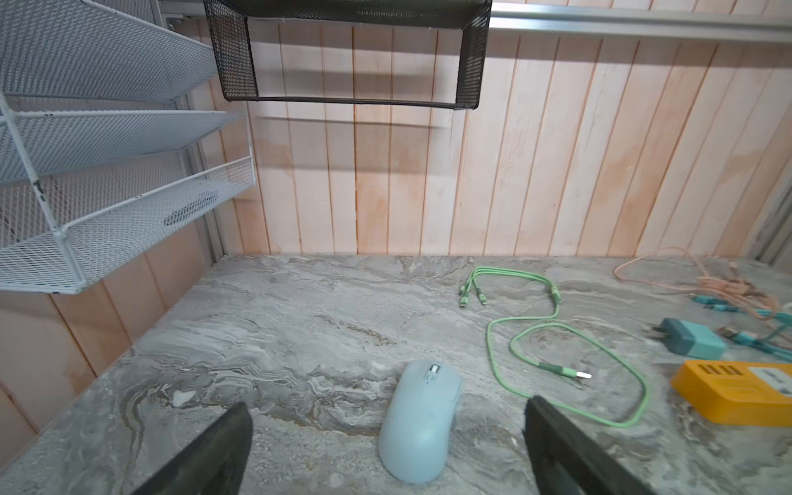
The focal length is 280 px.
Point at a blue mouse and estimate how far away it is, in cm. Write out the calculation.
Position in the image: (416, 425)
Edge pixels: (386, 414), (450, 428)
Apparent size = sqrt((450 - 386)**2 + (428 - 414)**2) = 66 px
True size ~ 5.3 cm
Distance from the camera = focal length * true size / apparent size = 280 * 5.3 / 66 = 22.5 cm
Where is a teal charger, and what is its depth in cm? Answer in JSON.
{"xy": [691, 339], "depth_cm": 33.0}
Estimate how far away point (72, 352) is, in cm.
31.5
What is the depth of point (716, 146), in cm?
53.2
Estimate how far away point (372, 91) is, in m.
0.476
